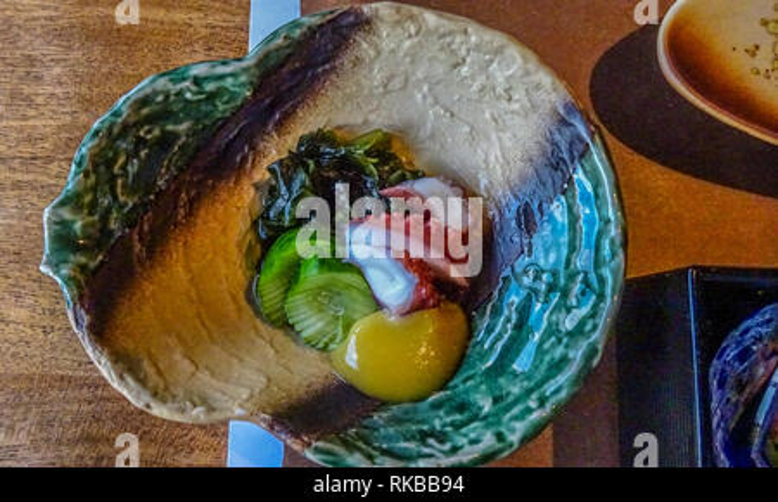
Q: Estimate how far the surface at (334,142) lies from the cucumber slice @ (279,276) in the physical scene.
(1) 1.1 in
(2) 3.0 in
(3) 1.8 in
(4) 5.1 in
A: (3)
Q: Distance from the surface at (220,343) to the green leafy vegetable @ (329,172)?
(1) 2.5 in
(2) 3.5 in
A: (1)
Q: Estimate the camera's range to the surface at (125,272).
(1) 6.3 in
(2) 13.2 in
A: (2)
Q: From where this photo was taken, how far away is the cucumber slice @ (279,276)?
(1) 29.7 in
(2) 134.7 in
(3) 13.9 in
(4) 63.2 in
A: (3)
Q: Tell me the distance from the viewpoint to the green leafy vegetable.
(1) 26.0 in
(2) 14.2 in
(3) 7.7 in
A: (2)
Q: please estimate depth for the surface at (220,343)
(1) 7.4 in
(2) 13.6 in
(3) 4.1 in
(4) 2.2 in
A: (2)
